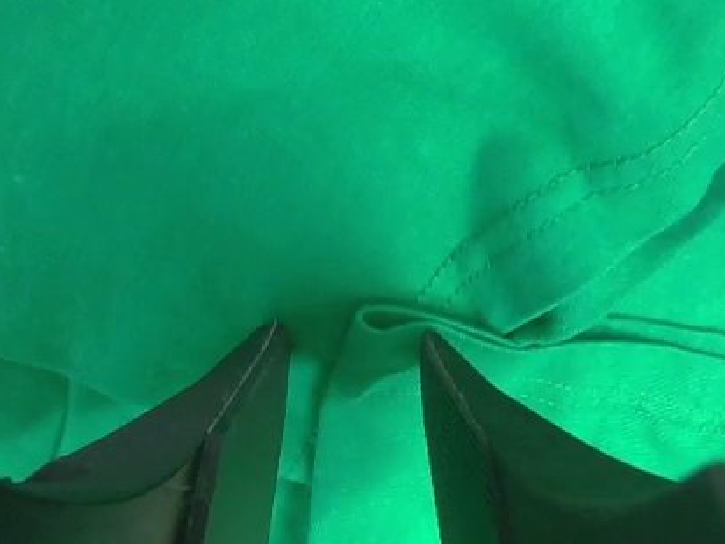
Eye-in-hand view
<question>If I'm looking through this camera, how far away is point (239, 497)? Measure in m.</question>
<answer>Approximately 0.099 m.</answer>
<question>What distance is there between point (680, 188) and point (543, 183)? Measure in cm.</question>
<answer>Approximately 2.6 cm.</answer>
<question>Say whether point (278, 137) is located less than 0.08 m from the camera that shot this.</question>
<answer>Nope.</answer>
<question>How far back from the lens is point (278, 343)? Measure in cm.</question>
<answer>Approximately 13.9 cm.</answer>
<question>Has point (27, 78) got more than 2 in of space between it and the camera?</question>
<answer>Yep.</answer>
